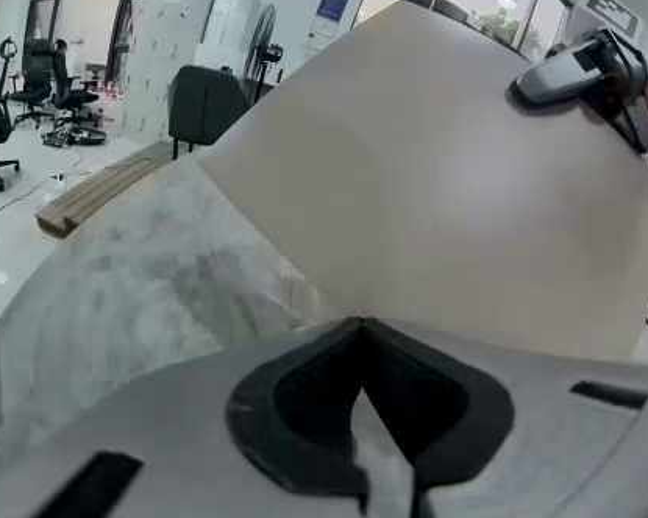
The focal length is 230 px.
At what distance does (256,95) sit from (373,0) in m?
2.128

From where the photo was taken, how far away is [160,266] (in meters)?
0.187

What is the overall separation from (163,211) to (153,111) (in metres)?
3.096

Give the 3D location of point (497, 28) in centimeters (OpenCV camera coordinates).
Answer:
(258.9, -336.5, 186.2)

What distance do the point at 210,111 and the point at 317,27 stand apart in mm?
2166

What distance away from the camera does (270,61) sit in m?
1.566

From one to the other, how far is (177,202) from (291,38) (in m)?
3.017

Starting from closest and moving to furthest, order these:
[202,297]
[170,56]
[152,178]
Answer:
[202,297], [152,178], [170,56]

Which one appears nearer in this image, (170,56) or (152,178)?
(152,178)

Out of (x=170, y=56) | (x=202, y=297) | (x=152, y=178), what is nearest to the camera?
(x=202, y=297)

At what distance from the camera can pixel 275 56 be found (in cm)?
152.9

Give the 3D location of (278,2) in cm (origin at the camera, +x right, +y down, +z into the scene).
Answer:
(-64.7, -282.8, 168.5)

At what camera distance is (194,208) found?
0.816ft

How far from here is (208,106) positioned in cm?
98.7

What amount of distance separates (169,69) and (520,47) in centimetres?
513.6

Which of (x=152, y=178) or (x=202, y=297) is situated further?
(x=152, y=178)

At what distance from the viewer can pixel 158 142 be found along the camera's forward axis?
2250 mm

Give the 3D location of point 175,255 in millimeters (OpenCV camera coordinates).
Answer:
(-132, 1, 200)

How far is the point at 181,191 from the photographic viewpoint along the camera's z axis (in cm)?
26.4

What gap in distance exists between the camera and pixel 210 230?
0.762 feet

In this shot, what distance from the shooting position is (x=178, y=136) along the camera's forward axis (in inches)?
42.64

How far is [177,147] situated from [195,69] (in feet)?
1.633
